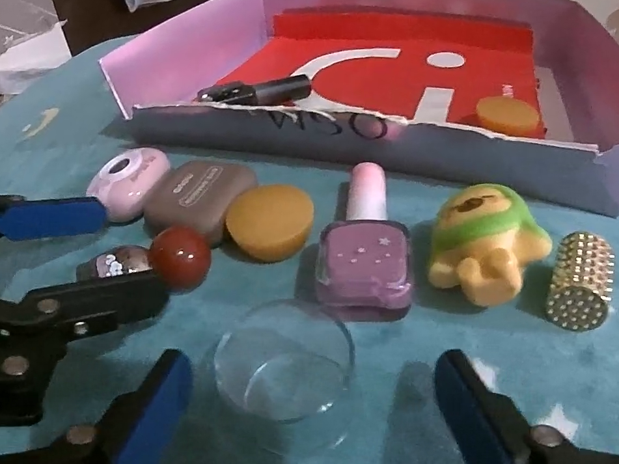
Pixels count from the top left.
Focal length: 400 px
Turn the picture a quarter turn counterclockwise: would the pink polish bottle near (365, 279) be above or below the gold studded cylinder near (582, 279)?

Below.

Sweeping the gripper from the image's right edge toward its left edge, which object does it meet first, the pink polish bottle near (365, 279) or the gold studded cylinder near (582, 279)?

The gold studded cylinder.

